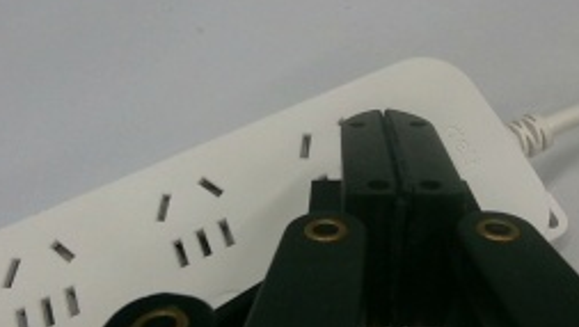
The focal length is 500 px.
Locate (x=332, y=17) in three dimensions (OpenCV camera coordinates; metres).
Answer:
(0.018, -0.059, 0.199)

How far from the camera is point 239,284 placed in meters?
0.13

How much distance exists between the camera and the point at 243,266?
12.7cm

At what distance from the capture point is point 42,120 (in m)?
0.20

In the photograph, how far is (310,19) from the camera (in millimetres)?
200

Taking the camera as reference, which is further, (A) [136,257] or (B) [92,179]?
(B) [92,179]

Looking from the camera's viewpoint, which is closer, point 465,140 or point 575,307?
point 575,307

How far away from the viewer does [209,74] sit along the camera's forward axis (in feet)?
0.64

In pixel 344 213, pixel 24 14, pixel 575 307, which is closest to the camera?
pixel 575 307

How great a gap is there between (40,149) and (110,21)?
0.200ft

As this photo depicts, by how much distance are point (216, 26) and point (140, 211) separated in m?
0.10

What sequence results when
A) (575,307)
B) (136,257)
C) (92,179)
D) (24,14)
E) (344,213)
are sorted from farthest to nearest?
(24,14) > (92,179) > (136,257) > (344,213) > (575,307)

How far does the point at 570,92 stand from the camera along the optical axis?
0.17 metres

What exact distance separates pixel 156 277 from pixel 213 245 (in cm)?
1.6

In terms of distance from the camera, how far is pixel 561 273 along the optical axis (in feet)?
0.21

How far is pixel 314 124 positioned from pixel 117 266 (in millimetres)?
64

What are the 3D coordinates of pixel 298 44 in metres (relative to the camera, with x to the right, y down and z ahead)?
(0.004, -0.046, 0.195)

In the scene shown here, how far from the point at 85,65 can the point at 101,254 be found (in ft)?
0.32

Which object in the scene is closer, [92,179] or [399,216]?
[399,216]

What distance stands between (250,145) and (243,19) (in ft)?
0.27

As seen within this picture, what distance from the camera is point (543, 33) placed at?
0.18 m

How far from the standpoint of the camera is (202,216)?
13.5 cm

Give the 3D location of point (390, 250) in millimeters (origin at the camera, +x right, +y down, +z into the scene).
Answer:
(17, 15, 83)
